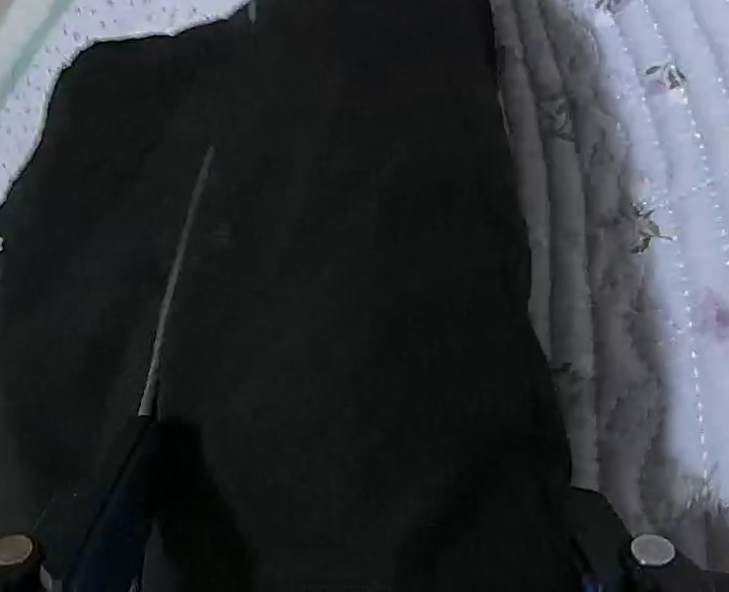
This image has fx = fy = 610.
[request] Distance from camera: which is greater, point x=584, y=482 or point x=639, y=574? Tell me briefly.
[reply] Looking at point x=584, y=482 and point x=639, y=574, the one further back is point x=584, y=482.
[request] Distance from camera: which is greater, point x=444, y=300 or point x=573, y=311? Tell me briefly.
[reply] Looking at point x=444, y=300 and point x=573, y=311, the one further back is point x=573, y=311.
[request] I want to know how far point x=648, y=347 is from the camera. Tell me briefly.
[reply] Point x=648, y=347 has a depth from the camera of 11.1 cm.
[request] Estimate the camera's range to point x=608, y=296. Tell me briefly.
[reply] The z-distance from the camera to point x=608, y=296 is 12.2 cm.
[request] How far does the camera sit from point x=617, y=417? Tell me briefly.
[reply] The camera is separated from point x=617, y=417 by 11.1 cm.
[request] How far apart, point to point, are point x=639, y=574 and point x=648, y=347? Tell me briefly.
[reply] A string stretched from point x=639, y=574 to point x=648, y=347 would measure 5.2 cm.
